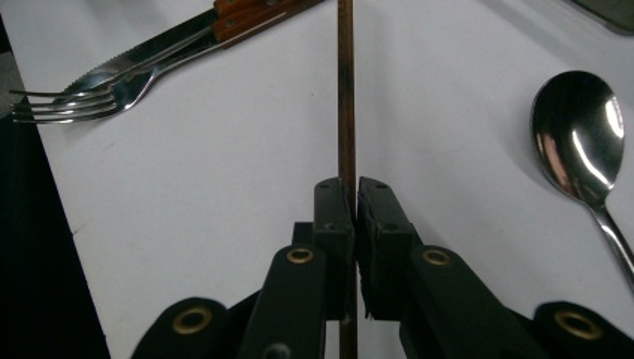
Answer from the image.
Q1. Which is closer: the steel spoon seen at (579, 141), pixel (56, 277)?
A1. steel spoon seen at (579, 141)

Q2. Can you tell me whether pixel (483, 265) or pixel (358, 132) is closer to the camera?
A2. pixel (483, 265)

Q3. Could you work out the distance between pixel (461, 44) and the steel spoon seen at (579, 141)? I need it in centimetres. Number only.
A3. 7.1

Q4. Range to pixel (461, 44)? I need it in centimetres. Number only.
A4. 16.2

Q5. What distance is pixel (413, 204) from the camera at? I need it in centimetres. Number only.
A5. 13.3

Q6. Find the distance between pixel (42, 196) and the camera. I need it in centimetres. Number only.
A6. 16.2

